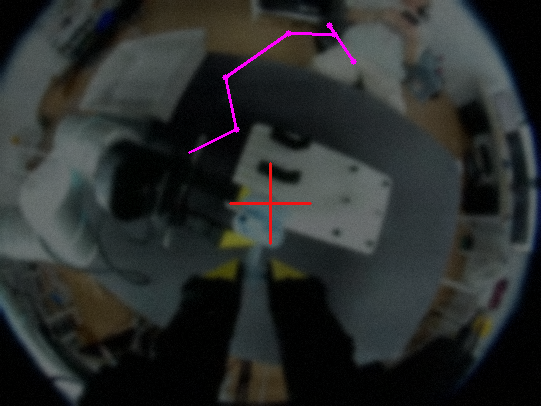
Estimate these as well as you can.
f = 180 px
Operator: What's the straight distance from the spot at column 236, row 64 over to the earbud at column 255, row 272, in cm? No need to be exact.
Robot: Looks like 42 cm.
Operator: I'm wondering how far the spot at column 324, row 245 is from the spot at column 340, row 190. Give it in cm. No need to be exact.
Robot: Straight line: 10 cm.
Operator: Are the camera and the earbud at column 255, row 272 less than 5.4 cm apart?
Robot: No
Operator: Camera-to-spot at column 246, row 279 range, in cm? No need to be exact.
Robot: I'd say 10 cm.
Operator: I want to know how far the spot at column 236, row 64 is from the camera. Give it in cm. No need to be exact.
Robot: It's roughly 32 cm from the lens.
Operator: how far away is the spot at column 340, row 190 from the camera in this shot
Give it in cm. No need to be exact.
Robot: Depth: 30 cm.
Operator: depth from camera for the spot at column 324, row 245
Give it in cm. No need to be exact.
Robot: The spot at column 324, row 245 sits about 30 cm away.
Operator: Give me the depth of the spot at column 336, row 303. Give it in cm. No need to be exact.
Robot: About 29 cm from the camera.
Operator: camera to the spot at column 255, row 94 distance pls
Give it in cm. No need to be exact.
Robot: Looks like 32 cm.
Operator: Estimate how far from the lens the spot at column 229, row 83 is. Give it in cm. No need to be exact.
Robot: It's roughly 32 cm from the lens.
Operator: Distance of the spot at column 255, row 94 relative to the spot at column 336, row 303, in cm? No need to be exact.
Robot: Close to 45 cm.
